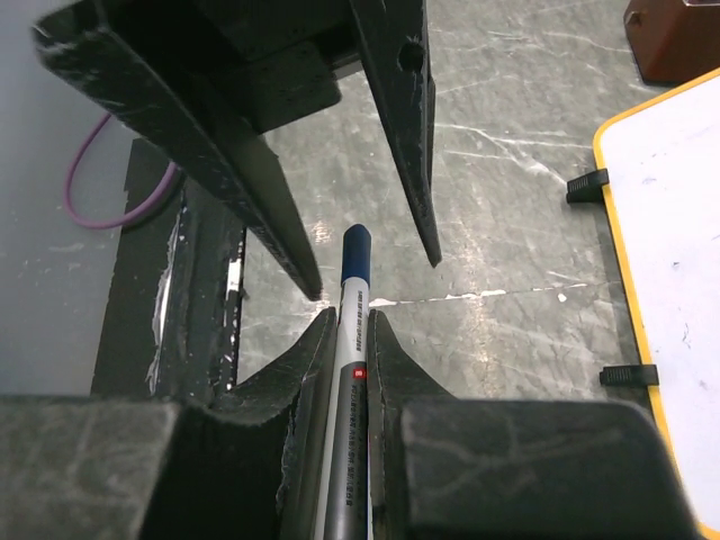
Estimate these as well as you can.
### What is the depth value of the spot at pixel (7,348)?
I'd say 37.4 centimetres.

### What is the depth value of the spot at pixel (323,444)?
I'd say 10.5 centimetres.

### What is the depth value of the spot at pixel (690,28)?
I'd say 36.1 centimetres.

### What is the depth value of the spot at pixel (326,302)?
I'd say 35.9 centimetres.

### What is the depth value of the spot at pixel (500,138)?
I'd say 40.4 centimetres.

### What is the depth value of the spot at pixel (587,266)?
I'd say 34.4 centimetres.

